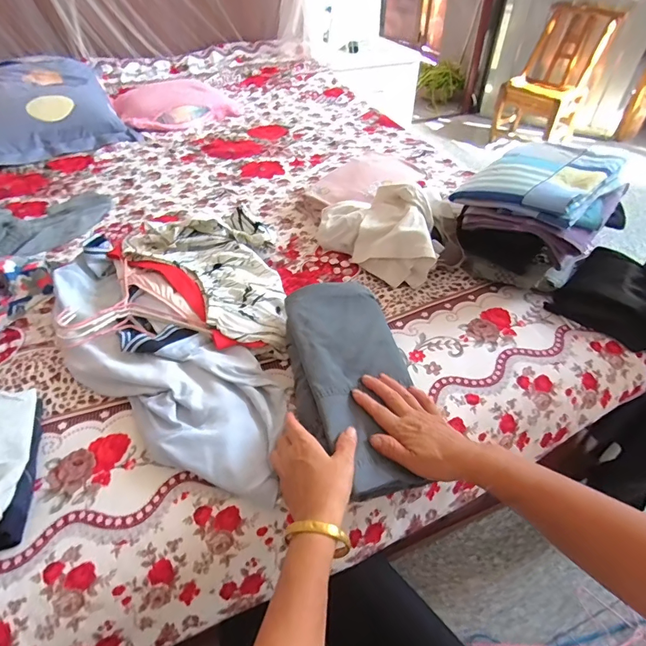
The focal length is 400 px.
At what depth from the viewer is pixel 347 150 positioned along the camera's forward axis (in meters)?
1.12

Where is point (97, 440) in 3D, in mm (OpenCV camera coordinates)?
(-274, 142, 492)

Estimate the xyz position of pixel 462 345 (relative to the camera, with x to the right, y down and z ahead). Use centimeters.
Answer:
(20.8, 3.3, 60.3)

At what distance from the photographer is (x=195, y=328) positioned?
1.942 ft

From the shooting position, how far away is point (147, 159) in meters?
1.07

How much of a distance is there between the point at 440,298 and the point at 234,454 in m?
0.42

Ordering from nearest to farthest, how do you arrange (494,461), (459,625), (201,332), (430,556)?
(494,461), (201,332), (459,625), (430,556)

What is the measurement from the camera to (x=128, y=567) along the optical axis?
405 mm

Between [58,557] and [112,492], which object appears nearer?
[58,557]

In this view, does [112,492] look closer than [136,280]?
Yes

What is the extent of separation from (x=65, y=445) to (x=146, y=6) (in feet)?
5.33

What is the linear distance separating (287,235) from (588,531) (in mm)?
678

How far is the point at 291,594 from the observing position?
308mm

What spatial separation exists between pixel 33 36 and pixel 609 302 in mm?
1913

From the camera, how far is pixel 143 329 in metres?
0.59

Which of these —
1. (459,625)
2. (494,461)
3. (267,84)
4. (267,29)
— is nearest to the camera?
(494,461)

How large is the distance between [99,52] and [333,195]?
4.197 ft

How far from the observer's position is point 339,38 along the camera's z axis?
5.811 ft

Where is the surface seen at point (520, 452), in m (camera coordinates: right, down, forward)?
(0.262, 0.172, 0.536)

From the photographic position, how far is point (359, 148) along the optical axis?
1124 mm

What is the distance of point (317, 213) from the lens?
86.7 cm

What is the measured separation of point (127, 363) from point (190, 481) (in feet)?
0.61

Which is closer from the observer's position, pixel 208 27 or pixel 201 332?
pixel 201 332
